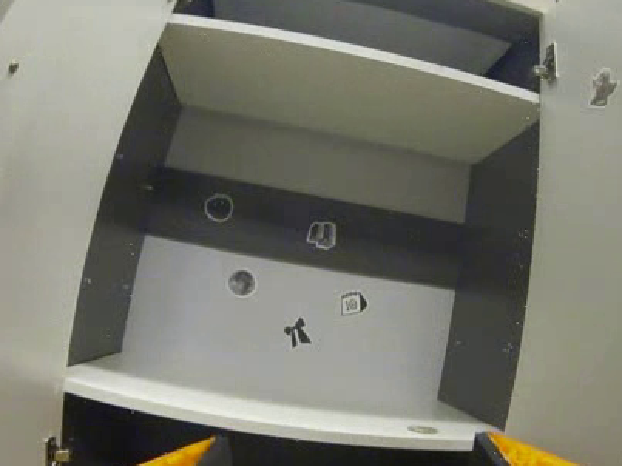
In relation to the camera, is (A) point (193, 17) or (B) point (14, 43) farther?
(A) point (193, 17)

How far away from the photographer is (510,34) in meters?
0.615

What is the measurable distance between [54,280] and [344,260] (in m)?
0.441

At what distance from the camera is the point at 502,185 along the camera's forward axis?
24.94 inches

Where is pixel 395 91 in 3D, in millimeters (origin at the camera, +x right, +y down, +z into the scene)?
(103, -200, 584)

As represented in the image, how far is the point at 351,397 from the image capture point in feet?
2.326

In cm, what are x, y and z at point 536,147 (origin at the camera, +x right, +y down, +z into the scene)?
(27.6, -12.0, 55.4)

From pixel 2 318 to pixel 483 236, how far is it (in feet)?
1.943

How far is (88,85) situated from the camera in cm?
36.4

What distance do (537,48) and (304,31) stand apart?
36.7 cm

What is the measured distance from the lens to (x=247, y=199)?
0.727m

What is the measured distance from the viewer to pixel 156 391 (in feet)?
1.608

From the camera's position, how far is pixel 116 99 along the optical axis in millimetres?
435

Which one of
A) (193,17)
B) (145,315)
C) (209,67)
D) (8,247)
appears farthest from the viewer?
(145,315)

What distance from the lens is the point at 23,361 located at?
1.103 feet

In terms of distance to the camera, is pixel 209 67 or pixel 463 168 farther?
pixel 463 168

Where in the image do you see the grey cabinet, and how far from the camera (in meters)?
[312, 309], 0.717 meters

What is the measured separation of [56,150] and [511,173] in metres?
0.537
